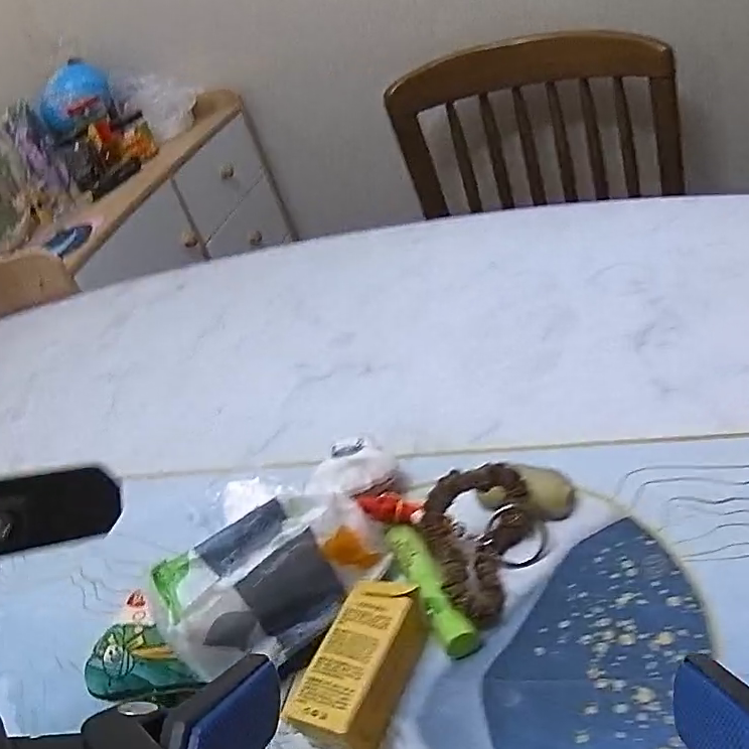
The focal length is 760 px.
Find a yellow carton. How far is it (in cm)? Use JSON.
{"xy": [342, 703], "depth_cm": 30.0}
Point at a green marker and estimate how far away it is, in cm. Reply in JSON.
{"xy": [460, 639], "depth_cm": 33.1}
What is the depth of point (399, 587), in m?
0.34
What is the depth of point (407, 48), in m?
1.12
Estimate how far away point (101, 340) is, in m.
0.68
